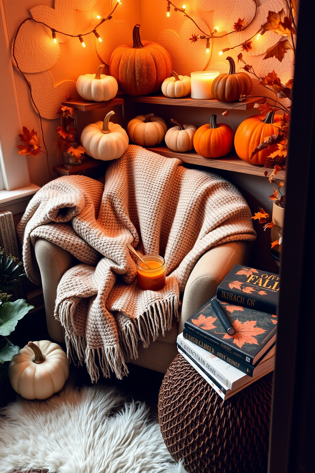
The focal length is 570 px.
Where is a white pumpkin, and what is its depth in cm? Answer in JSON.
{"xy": [38, 370], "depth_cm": 181.0}
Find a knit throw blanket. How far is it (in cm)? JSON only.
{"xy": [104, 255], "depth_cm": 188.1}
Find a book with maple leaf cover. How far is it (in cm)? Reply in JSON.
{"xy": [244, 336], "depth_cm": 150.9}
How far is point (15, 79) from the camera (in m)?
2.001
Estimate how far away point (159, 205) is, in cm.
201.5
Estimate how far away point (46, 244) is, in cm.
184.0
